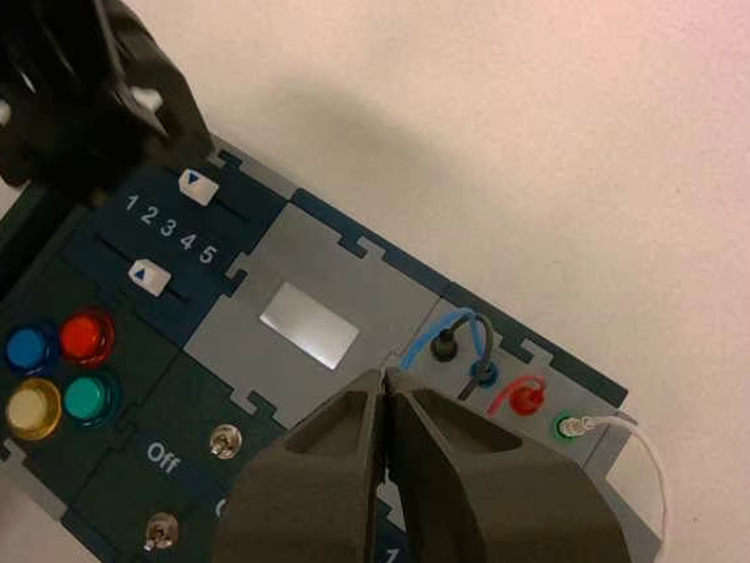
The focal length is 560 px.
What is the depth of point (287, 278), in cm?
29.7
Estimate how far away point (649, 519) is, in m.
0.322
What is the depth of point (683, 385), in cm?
33.6
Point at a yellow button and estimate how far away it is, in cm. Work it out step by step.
Position in the image: (34, 410)
Endpoints: (33, 379), (33, 439)
Apparent size = 439 - 379 = 60 px
Physical size: about 3.2 cm
Distance = focal length * physical size / apparent size = 560 * 3.2 / 60 = 29.9 cm
